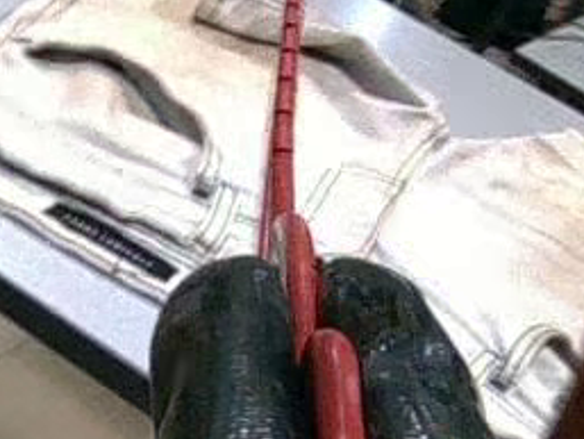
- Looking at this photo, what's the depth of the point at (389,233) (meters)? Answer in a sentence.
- The camera is separated from the point at (389,233) by 0.468 m.
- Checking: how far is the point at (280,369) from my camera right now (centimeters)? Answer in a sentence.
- The estimated depth of the point at (280,369) from the camera is 7.2 cm.
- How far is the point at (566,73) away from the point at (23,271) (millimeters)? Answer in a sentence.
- The point at (23,271) lies at a distance from the point at (566,73) of about 824 mm.
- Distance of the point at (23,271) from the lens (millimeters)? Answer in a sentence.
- From where the picture was taken, the point at (23,271) is about 335 mm away.
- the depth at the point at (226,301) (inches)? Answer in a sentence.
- The camera sees the point at (226,301) at a depth of 3.2 in.
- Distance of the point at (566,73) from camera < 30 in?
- No.
